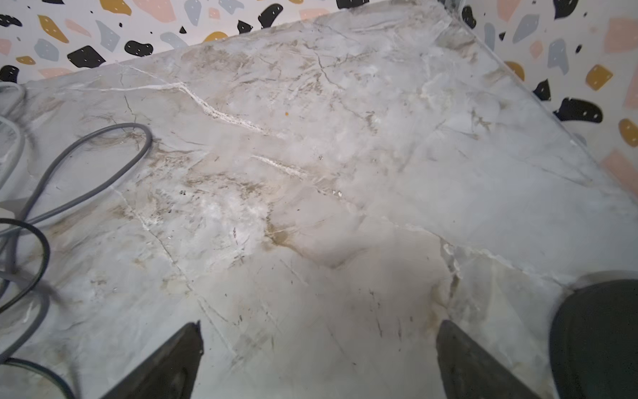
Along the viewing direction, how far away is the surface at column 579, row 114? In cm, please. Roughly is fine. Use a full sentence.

Along the camera's viewing axis, the surface at column 579, row 114 is 26 centimeters out.

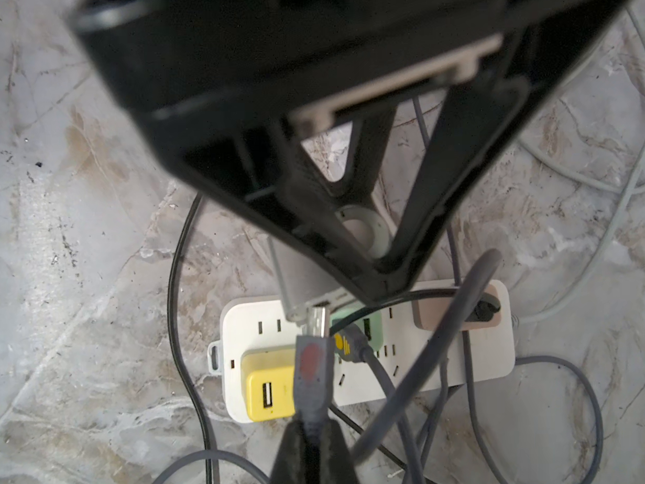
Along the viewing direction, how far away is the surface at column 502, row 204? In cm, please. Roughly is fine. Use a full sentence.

Along the camera's viewing axis, the surface at column 502, row 204 is 33 centimeters out.

